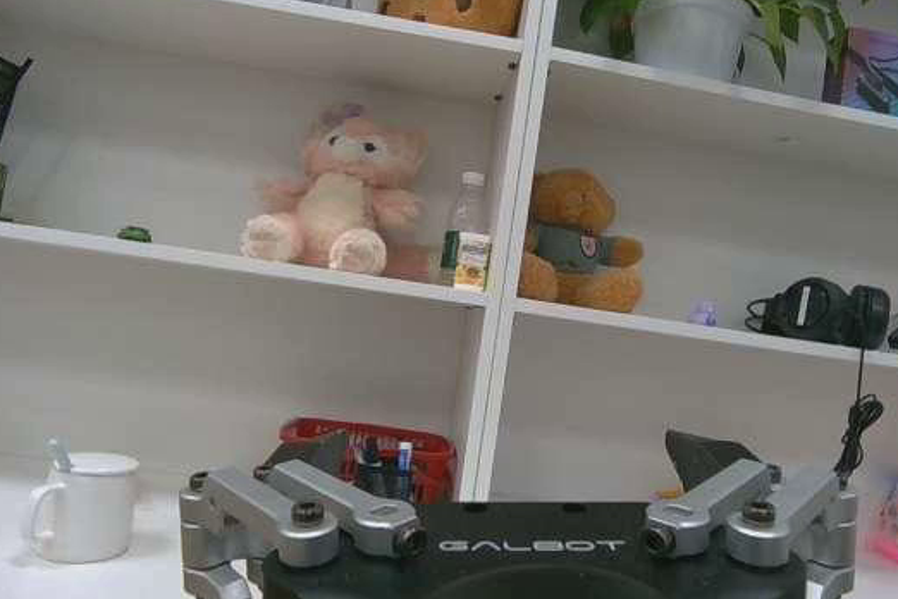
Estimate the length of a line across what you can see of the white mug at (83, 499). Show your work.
Actual size ≈ 11.0 cm
Opposite edges: (77, 562), (88, 453)
Apparent size = √((88 - 77)² + (562 - 453)²) = 110 px
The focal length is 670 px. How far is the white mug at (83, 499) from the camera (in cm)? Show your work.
Depth = focal length × actual size / apparent size = 670 × 11.0 / 110 = 67.0 cm
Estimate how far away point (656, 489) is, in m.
1.11
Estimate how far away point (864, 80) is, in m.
1.03
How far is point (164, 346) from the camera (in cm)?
104.4
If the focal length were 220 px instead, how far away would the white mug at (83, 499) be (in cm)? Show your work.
Depth = focal length × actual size / apparent size = 220 × 11.0 / 110 = 22.0 cm
